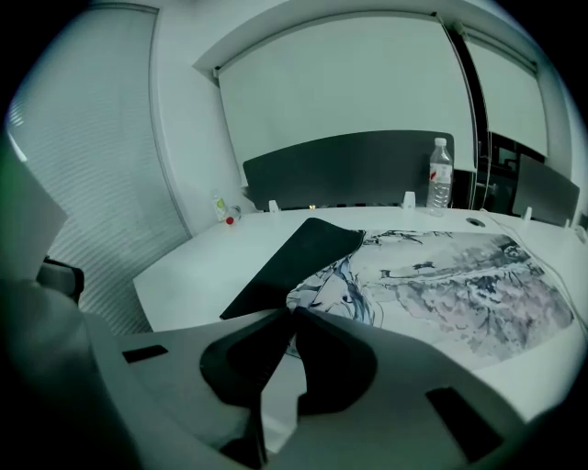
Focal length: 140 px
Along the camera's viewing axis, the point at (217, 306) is 20.4 centimetres out.
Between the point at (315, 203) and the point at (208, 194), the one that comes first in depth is the point at (315, 203).
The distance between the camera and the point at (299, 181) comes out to 51.0 centimetres.
